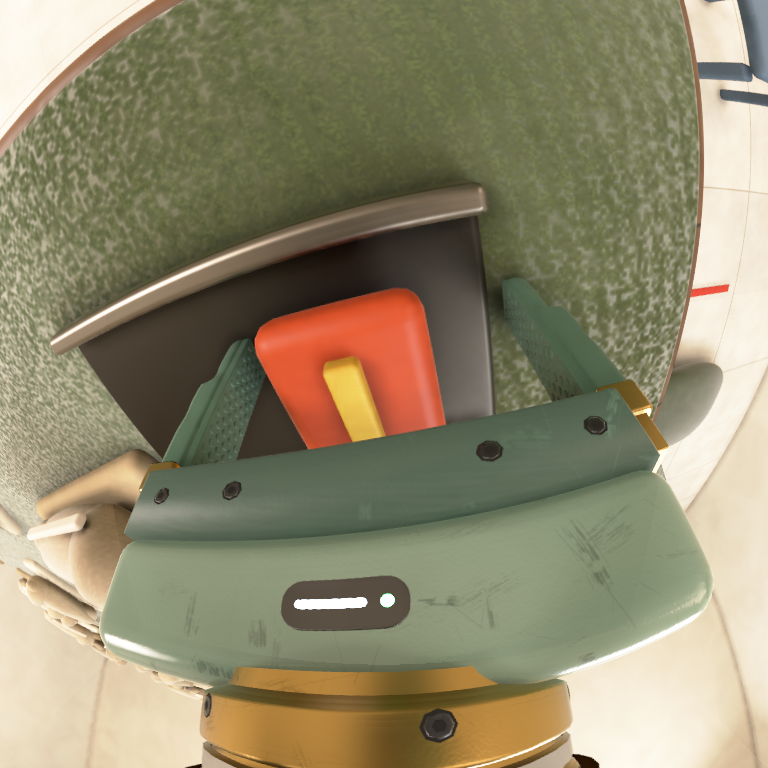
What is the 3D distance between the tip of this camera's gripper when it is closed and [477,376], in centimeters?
5.6

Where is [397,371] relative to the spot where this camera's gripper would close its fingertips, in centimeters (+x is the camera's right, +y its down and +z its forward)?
(0.8, 2.0, -3.1)

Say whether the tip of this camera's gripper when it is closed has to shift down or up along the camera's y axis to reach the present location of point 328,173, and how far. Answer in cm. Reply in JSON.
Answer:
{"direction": "up", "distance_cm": 5.2}

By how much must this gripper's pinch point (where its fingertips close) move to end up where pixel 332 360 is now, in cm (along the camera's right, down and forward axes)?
(-1.3, 1.7, -3.5)

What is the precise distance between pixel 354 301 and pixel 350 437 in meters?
0.06

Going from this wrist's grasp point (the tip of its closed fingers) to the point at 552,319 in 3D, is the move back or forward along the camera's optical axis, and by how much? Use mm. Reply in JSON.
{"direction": "back", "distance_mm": 44}

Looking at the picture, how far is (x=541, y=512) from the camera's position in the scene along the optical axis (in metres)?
0.05

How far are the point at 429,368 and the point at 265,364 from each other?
56 mm

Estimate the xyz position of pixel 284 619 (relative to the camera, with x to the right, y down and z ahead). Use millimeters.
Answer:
(-14, 34, 42)

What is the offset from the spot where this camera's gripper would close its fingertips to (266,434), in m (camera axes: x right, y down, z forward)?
(-0.063, 0.053, 0.041)

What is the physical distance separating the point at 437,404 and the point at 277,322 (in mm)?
65

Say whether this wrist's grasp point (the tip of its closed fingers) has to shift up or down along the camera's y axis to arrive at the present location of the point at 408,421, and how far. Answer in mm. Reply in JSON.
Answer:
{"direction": "down", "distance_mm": 39}

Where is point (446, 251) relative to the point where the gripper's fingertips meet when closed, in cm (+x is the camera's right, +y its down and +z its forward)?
(2.8, -2.7, -2.0)

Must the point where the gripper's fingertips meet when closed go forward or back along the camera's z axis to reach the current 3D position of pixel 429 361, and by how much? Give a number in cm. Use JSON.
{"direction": "back", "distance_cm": 3.0}

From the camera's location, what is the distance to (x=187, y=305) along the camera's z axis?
14.1 cm

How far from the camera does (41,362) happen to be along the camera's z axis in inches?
6.16

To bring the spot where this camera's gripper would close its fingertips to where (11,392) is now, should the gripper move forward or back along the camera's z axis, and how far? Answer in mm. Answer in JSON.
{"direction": "forward", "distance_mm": 20}

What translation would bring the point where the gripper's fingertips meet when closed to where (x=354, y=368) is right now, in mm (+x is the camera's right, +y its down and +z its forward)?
(-6, 20, -39)

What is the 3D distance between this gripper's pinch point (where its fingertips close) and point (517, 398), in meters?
0.09

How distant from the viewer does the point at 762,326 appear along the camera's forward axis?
92.2 cm
